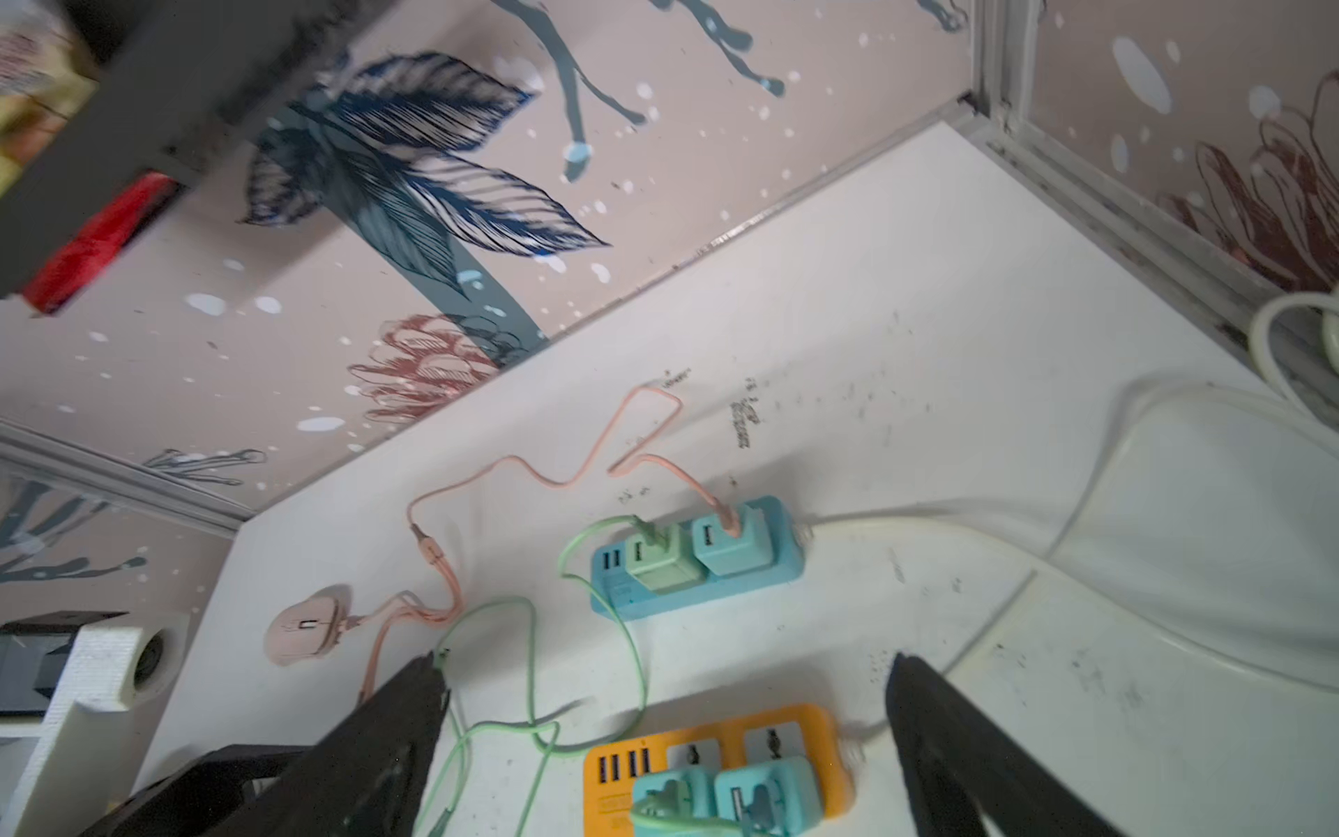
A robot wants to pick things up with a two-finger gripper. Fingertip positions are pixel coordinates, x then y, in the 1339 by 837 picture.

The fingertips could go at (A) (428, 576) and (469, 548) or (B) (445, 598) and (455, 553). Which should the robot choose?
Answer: A

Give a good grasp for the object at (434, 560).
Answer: [[430, 575], [466, 546]]

